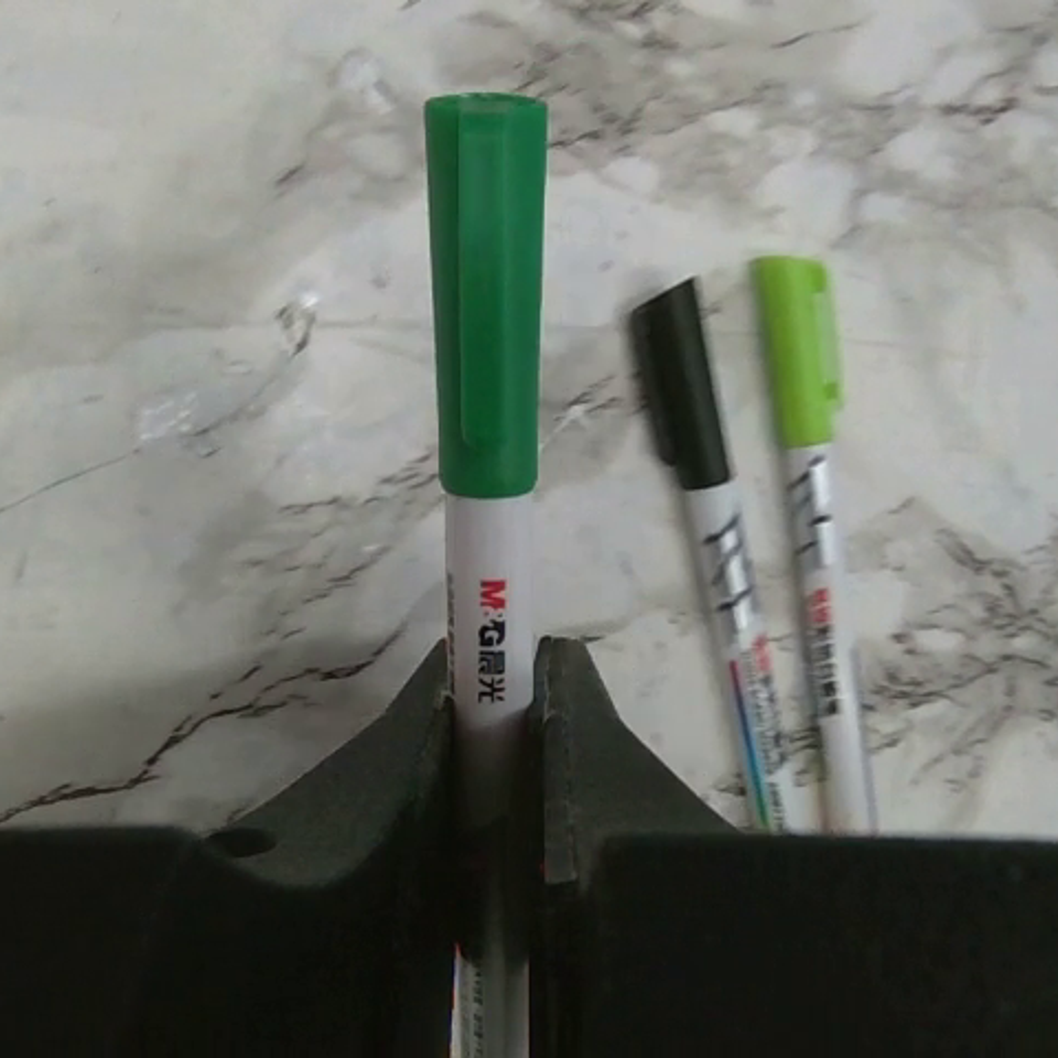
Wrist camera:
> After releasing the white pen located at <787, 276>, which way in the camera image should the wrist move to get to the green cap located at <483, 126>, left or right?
left
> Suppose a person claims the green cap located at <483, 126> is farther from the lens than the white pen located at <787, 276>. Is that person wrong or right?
wrong
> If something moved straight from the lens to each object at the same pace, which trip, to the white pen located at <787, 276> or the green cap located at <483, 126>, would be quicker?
the green cap
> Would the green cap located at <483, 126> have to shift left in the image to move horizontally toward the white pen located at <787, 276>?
no
